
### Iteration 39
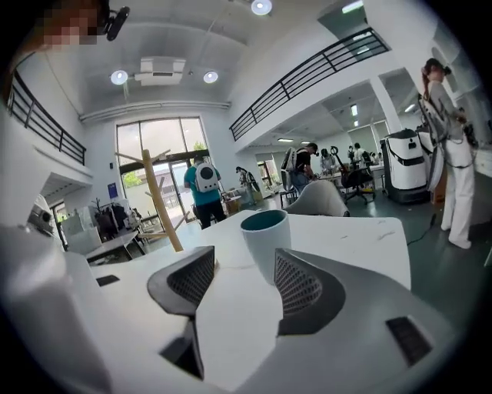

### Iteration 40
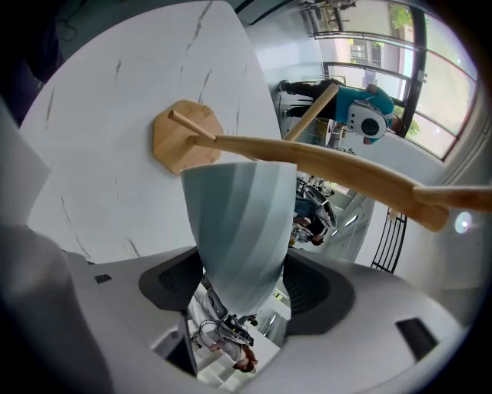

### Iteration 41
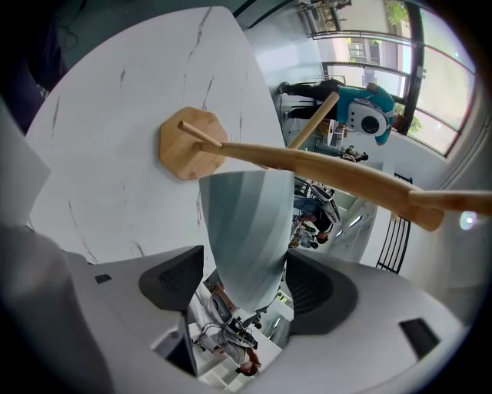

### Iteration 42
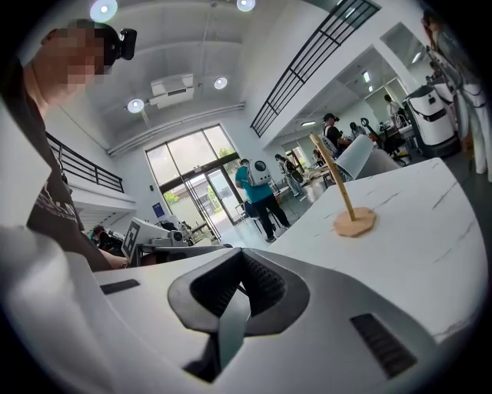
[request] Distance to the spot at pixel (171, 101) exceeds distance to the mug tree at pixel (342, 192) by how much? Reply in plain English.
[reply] Roughly 2.59 m farther from the camera.
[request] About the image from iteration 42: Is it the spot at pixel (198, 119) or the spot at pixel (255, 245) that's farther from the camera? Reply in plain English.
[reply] I'd go with the spot at pixel (198, 119).
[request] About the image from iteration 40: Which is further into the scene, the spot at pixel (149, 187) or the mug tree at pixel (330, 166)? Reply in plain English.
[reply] The spot at pixel (149, 187) is further away.
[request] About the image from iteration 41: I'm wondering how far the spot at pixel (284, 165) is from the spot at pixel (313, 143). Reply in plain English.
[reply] Roughly 3.59 m in a straight line.
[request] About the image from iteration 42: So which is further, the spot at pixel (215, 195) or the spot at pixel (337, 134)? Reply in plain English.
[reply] It's the spot at pixel (215, 195).
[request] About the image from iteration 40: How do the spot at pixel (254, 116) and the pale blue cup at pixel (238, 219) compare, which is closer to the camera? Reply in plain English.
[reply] Looks like the pale blue cup at pixel (238, 219).
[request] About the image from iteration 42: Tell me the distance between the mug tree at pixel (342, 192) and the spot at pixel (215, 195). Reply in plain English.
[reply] I'd say 4.24 m.
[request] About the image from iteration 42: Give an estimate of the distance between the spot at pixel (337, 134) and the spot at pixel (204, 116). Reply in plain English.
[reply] Estimated: 4.56 m.
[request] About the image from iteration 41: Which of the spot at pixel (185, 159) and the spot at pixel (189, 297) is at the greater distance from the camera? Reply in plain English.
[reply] The spot at pixel (185, 159) lies farther out.
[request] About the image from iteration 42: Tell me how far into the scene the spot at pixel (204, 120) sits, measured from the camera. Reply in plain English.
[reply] About 4.29 m.
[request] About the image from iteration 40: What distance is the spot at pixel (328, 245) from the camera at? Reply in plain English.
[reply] Maybe 4.19 m.
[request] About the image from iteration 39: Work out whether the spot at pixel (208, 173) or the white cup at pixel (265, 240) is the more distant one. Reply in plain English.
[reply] I'd go with the spot at pixel (208, 173).
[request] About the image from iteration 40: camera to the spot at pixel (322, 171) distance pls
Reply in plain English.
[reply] Close to 0.07 m.
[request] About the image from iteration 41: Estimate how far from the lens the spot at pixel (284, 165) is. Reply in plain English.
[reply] The camera is 0.10 m from the spot at pixel (284, 165).
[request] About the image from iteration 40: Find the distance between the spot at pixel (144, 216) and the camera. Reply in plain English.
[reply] It's 0.22 m away.
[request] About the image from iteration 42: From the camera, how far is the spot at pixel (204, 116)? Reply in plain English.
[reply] Close to 4.05 m.
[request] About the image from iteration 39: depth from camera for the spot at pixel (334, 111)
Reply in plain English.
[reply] 2.54 m or so.
